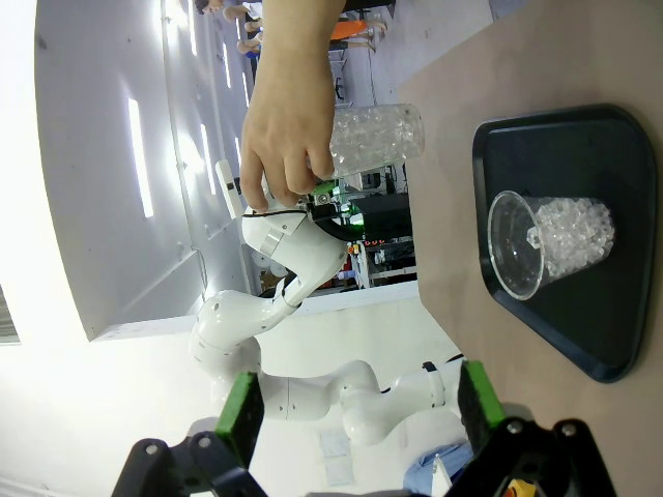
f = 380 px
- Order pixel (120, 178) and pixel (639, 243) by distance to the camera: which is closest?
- pixel (639, 243)
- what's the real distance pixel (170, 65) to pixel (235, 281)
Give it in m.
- 3.30 metres
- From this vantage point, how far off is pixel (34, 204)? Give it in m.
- 1.57 metres
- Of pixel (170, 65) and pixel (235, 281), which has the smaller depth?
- pixel (170, 65)
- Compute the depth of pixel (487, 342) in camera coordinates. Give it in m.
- 0.61 metres
